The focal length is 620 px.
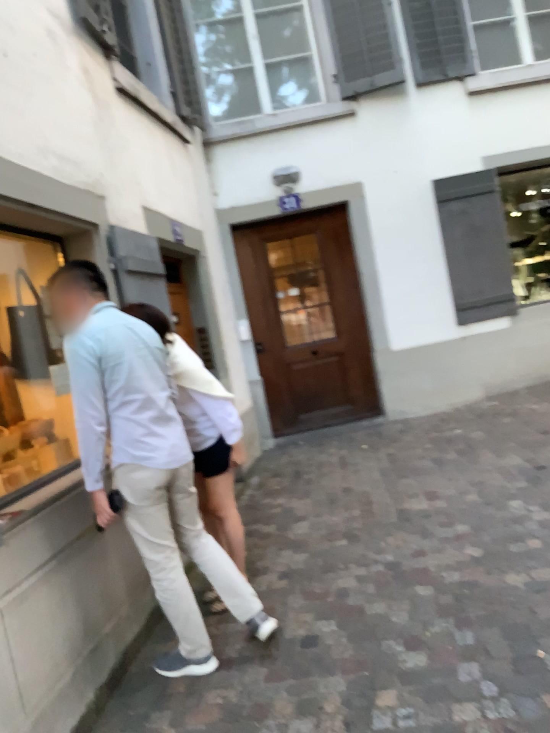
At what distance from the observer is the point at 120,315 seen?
2547mm

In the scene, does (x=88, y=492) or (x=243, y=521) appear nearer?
(x=88, y=492)

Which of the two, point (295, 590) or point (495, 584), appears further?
point (295, 590)

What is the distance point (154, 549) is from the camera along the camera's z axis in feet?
7.82

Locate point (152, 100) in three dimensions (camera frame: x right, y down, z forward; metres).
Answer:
(-0.83, -1.77, 4.22)

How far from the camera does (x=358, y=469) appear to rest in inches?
187

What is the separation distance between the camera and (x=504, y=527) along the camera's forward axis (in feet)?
10.5

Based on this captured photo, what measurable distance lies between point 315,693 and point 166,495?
2.96ft

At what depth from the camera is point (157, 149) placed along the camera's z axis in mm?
4312

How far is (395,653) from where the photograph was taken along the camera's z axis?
2352 mm

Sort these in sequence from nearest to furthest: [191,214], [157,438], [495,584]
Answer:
[157,438], [495,584], [191,214]

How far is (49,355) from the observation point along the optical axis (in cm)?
342

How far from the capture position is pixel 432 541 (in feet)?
10.5

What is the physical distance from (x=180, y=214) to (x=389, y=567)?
275 cm

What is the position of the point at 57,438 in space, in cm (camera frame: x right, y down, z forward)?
(-117, 43, 335)

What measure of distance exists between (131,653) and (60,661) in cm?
56

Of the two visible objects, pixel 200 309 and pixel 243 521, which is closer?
pixel 243 521

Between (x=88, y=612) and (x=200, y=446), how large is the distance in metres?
0.89

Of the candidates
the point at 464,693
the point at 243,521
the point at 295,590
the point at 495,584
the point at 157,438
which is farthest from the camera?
the point at 243,521

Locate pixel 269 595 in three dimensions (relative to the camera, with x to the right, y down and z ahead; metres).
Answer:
(-0.02, 1.16, 3.02)

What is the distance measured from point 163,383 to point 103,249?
116cm

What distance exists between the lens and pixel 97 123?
3393 millimetres

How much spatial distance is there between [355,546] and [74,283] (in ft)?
6.65
